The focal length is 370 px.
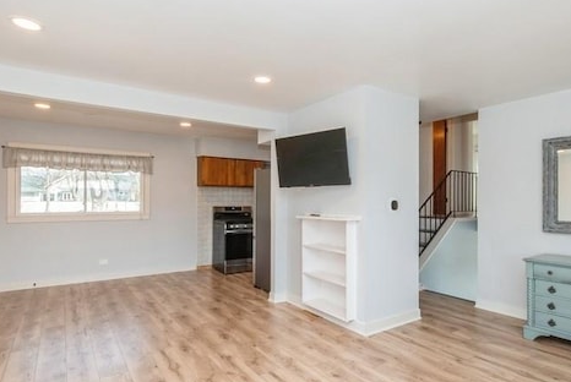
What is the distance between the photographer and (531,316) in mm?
3331

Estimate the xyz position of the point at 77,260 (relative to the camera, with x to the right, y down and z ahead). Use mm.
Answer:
(-3233, 1089, 5883)

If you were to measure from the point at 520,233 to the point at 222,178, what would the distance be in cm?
483

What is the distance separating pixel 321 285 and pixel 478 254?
1.99m

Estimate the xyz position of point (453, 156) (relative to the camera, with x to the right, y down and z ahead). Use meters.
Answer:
(3.68, -0.76, 7.77)

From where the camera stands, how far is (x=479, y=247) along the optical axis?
4.38 m

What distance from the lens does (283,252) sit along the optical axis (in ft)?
15.9

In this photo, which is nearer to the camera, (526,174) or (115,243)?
(526,174)

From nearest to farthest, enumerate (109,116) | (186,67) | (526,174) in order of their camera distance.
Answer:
1. (186,67)
2. (526,174)
3. (109,116)

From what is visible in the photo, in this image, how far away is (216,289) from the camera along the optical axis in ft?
17.8

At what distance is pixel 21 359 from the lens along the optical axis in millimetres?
3133

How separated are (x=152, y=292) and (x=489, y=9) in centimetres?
511

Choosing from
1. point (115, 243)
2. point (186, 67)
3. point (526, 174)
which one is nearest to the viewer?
point (186, 67)

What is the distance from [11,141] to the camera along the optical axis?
548 centimetres

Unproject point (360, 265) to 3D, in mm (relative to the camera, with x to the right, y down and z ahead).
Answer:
(771, 754, 3653)

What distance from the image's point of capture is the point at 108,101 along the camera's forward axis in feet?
12.1

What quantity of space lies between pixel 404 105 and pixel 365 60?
120 cm

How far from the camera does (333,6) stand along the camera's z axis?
2145 millimetres

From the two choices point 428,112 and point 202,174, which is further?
point 202,174

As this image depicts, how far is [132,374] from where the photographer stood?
283 centimetres

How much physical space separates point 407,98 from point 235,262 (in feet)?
13.5

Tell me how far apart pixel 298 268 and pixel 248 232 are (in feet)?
7.65

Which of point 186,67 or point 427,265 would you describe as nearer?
point 186,67
